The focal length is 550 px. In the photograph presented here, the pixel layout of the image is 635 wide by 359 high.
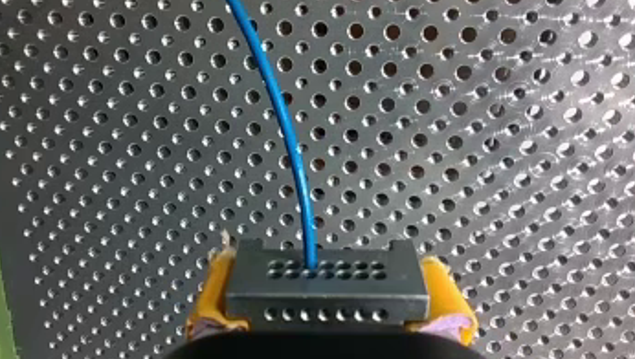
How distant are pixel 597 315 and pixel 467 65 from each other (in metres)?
0.181

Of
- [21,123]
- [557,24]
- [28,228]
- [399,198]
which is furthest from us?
[28,228]

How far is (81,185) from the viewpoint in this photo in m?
0.376

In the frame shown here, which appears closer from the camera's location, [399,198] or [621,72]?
[621,72]

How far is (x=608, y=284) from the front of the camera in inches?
13.27

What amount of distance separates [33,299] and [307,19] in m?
0.301

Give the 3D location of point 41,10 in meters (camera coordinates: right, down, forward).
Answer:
(-0.164, -0.101, 0.334)

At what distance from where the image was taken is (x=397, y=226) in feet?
1.137

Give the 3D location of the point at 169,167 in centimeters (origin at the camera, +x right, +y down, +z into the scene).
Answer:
(-9.6, -0.8, 35.9)

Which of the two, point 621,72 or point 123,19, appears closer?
point 621,72

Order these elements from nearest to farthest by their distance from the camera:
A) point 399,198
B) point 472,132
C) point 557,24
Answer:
point 557,24, point 472,132, point 399,198

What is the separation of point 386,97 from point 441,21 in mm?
51

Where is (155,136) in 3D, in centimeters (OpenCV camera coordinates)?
(-10.3, -2.7, 35.2)

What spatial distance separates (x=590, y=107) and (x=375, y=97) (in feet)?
0.379

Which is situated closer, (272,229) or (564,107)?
(564,107)

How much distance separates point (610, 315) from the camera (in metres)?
0.345

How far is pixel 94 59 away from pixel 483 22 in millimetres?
229

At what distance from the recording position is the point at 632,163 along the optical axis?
0.308m

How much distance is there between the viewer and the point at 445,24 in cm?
29.7

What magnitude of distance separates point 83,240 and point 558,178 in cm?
32.0

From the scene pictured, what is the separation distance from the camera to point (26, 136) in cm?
36.9

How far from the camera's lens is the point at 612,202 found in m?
0.318

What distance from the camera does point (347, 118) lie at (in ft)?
1.069
